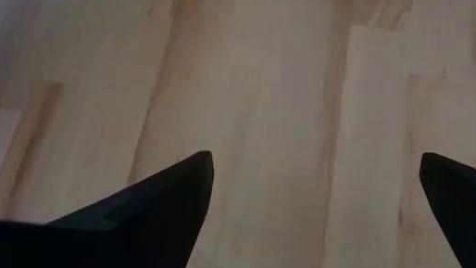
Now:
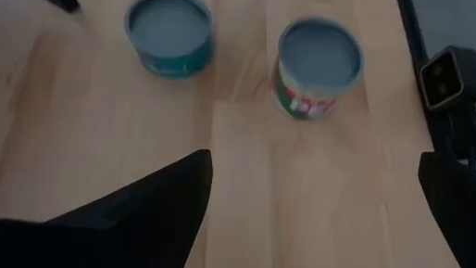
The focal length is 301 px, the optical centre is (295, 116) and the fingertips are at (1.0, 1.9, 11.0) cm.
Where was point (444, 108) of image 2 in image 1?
out of view
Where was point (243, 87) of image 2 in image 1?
[383, 14]
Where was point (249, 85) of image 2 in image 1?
[390, 14]
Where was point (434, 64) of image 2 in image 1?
out of view
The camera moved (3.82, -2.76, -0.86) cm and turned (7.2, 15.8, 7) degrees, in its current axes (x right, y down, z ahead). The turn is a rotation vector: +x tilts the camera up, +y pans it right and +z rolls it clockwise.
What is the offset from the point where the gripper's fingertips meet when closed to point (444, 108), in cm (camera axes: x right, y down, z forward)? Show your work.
In image 1: out of view, so can't triangulate
Estimated depth ≈ 26.1 cm
Right of the camera = (x - centre x) × depth / focal length = (444 - 295) × 26.1 / 301 = 12.9 cm
Down from the camera = (y - centre y) × depth / focal length = (108 - 116) × 26.1 / 301 = -0.7 cm
From the fingertips = (right, down, depth) - fingertips = (12.9, -0.7, 26.1) - (1.0, 1.9, 11.0) = (11.9, -2.6, 15.1) cm
Would the fingertips close on that exact spot? no
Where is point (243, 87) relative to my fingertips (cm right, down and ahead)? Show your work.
In image 1: (383, 14)
Lens distortion: small
Corrected for the turn = (383, 14) rotated by (-7.2, -15.8, -7) degrees = (286, 53)
Parallax in x = 286 - 243 = 43 px
Pixels from centre = 286 - 295 = -9 px
Depth = (focal length × move right - pixels from centre × move ahead) / parallax = (301 × 3.82 - (-9) × (-0.86)) / 43 = (1149.82 - 7.74) / 43 = 1142.08 / 43 = 26.6 cm
Right of the camera = (x - centre x) × depth / focal length = (243 - 295) × 26.6 / 301 = -4.6 cm
Down from the camera = (y - centre y) × depth / focal length = (87 - 116) × 26.6 / 301 = -2.6 cm
From the fingertips = (right, down, depth) - fingertips = (-4.6, -2.6, 26.6) - (1.0, 1.9, 11.0) = (-5.6, -4.5, 15.6) cm
Would the fingertips close on that exact spot? no
